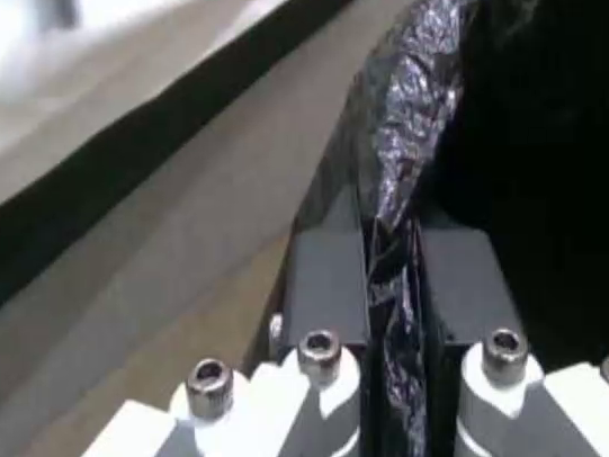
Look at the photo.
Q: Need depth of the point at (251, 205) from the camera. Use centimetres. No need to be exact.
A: About 60 centimetres
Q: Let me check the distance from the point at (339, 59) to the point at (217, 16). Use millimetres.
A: About 269 millimetres
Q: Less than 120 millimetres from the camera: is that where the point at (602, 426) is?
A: Yes
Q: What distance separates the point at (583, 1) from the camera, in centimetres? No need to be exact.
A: About 17 centimetres
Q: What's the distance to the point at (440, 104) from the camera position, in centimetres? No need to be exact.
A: About 13 centimetres
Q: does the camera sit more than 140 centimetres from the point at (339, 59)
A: No
